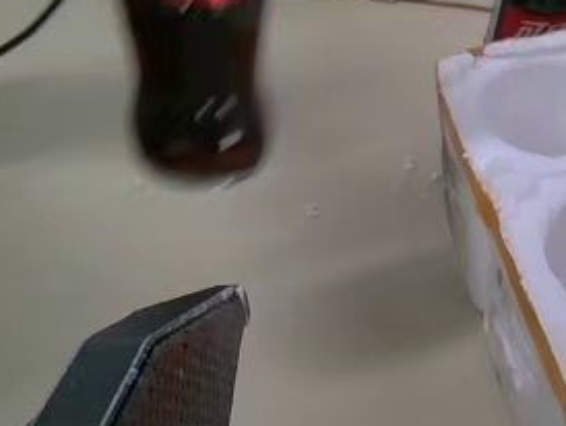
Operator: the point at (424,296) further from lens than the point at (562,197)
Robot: Yes
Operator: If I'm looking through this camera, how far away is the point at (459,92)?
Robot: About 38.5 cm
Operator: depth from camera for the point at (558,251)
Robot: About 32.5 cm
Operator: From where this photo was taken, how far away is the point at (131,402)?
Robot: About 7.1 cm
